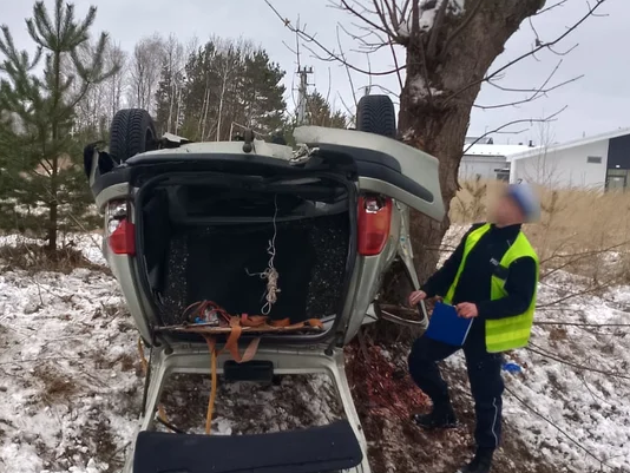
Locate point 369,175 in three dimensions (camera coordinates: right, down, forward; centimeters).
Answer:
(23, -27, 284)

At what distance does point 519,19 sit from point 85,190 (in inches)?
155

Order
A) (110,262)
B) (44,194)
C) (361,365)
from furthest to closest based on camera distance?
(44,194), (361,365), (110,262)

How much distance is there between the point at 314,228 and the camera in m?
3.85

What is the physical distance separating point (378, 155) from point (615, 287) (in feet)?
18.0

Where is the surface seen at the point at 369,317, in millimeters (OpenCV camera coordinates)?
(275, 426, 3395)

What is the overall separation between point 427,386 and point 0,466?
2452 millimetres

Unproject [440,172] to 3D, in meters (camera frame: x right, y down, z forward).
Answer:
(0.89, -0.46, 4.80)

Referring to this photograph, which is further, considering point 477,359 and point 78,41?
point 78,41

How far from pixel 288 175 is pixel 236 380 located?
1095 mm

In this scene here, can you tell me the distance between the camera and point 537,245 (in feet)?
25.7

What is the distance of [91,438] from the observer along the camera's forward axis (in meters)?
3.29

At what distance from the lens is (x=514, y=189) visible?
3.69m

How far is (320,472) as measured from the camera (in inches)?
102

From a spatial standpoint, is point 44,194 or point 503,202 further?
point 44,194

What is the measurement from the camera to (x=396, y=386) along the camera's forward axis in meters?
4.43

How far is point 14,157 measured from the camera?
5598mm

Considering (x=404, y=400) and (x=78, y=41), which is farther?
(x=78, y=41)

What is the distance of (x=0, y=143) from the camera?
5.66 metres

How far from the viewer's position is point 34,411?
3.36m

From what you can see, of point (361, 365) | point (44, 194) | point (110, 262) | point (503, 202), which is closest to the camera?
point (110, 262)

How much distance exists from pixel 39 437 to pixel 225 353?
113 cm

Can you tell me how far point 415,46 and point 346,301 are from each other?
94.2 inches
